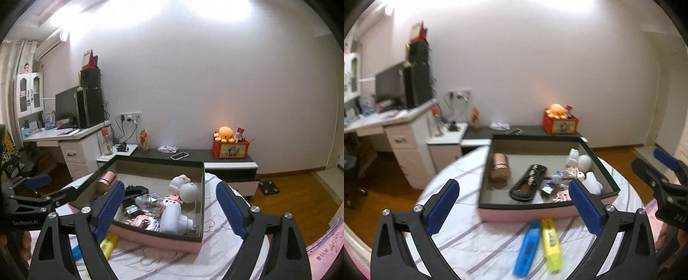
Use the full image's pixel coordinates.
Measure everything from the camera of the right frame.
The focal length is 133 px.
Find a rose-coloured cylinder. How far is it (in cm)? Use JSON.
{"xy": [499, 170], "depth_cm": 26.9}
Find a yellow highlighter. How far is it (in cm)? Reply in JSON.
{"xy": [551, 243], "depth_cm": 15.4}
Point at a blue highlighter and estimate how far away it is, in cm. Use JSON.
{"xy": [529, 248], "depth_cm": 15.0}
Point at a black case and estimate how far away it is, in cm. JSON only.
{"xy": [529, 183], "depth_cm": 22.3}
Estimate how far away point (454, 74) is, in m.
1.039
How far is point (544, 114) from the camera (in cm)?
129.5
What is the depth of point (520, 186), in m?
0.226
